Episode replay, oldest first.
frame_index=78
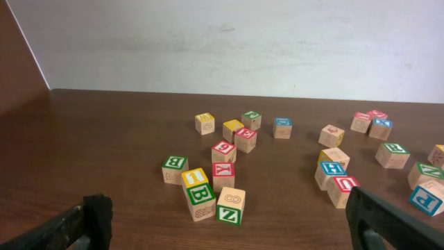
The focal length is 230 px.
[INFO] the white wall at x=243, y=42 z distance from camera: 0.549 meters
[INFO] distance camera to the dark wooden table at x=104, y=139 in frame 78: 0.435 meters
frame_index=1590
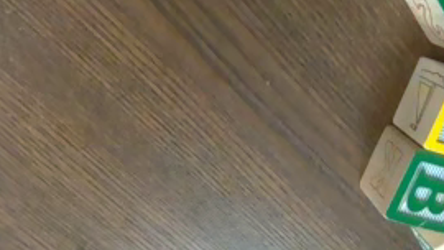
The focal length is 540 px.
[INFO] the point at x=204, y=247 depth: 0.235 meters
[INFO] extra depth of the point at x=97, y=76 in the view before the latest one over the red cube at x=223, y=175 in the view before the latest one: 0.317 meters
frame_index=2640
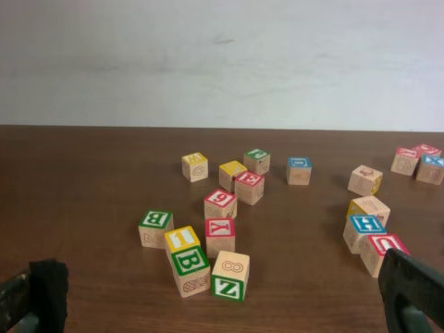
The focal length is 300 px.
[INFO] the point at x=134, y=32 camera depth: 0.542 meters
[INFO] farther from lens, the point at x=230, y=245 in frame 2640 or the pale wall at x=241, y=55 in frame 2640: the pale wall at x=241, y=55 in frame 2640
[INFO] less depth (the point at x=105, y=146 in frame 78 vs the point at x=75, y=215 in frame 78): the point at x=75, y=215 in frame 78
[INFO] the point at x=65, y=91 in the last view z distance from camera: 0.605 meters
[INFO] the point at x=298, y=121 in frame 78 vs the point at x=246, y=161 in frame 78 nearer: the point at x=246, y=161 in frame 78
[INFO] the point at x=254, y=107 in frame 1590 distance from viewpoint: 0.217 meters
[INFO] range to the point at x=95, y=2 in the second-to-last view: 0.199 meters
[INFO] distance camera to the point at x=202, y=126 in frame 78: 0.443 meters
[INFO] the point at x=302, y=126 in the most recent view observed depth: 0.612 meters
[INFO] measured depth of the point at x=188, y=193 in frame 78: 0.281 meters
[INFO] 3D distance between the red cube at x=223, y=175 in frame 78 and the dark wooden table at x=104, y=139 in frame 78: 0.266 meters
